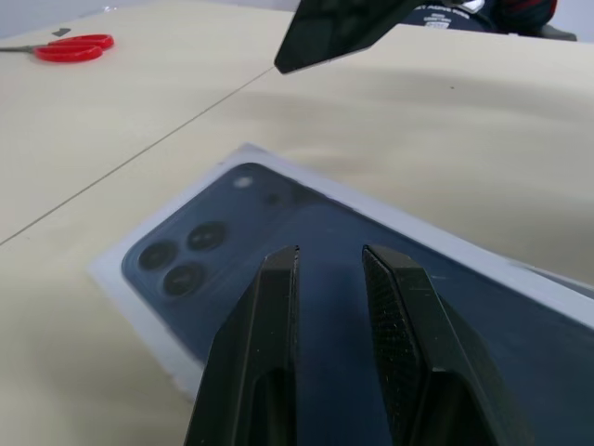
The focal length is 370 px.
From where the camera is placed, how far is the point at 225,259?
146 mm

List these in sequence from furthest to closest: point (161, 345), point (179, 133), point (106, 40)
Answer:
1. point (106, 40)
2. point (179, 133)
3. point (161, 345)

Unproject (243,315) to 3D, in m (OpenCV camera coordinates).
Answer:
(-0.010, 0.017, 0.068)

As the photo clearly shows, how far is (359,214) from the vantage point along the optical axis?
0.489 feet

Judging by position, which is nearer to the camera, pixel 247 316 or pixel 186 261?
pixel 247 316

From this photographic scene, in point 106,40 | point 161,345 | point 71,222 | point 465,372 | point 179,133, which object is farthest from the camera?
point 106,40

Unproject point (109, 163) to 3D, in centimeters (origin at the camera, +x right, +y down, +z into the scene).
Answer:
(-12.8, -4.2, 24.8)

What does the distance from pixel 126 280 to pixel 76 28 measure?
1.795 ft

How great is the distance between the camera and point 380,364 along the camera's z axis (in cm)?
8.0

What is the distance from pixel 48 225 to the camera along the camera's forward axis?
0.654 ft

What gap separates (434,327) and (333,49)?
11.7 cm

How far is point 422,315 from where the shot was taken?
0.215 ft

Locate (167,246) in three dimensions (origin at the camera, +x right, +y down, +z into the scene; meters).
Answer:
(-0.056, 0.010, 0.159)

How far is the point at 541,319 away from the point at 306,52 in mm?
122

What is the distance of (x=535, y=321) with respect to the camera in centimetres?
10.1

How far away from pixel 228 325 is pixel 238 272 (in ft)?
0.24

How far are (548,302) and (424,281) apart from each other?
0.06 meters

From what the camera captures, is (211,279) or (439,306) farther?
(211,279)

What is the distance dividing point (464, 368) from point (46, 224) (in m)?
0.22

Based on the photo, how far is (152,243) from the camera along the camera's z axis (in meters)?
0.16

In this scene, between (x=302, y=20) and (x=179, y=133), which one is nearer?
(x=302, y=20)

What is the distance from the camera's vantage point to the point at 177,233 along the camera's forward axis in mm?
165

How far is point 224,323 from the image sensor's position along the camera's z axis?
0.221ft
